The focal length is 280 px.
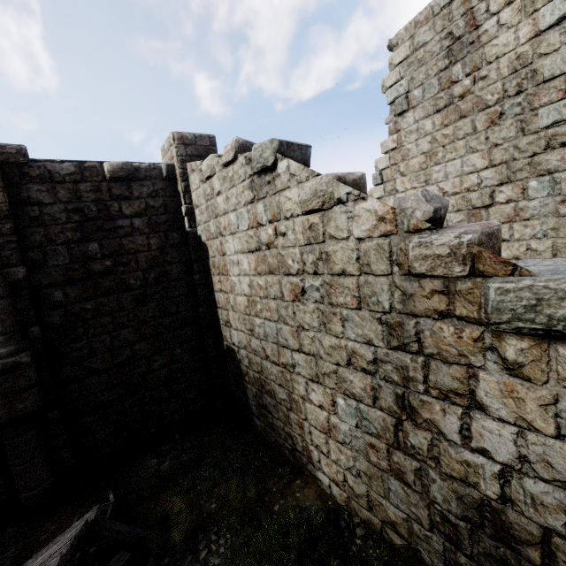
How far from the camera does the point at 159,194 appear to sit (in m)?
7.95

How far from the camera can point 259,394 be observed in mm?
6930

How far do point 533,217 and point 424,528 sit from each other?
599cm

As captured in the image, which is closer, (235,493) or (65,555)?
(65,555)

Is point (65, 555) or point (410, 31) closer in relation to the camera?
point (65, 555)

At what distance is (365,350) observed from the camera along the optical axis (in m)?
3.92

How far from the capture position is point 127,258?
754 cm

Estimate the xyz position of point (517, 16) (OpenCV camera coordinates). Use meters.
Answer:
(4.49, -5.10, 5.41)

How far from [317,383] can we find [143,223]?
20.5 ft

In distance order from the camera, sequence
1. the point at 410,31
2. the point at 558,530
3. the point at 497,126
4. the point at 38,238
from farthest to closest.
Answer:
the point at 410,31 → the point at 38,238 → the point at 497,126 → the point at 558,530

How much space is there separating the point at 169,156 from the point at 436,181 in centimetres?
749

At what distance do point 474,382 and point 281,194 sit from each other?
12.1 feet

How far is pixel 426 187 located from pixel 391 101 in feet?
8.91

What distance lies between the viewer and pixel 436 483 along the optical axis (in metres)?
3.43

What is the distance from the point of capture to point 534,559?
2.74m

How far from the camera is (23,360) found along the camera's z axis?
18.9 feet

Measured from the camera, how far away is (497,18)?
18.7 feet

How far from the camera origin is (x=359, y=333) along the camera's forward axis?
3.95 meters

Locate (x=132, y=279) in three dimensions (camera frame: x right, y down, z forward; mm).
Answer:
(-4056, -107, 7613)

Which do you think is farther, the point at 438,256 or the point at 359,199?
the point at 359,199

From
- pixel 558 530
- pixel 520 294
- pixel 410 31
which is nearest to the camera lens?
pixel 520 294

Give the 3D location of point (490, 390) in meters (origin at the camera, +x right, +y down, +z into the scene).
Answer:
(2.03, 1.05, 2.77)

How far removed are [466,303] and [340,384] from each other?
7.64ft
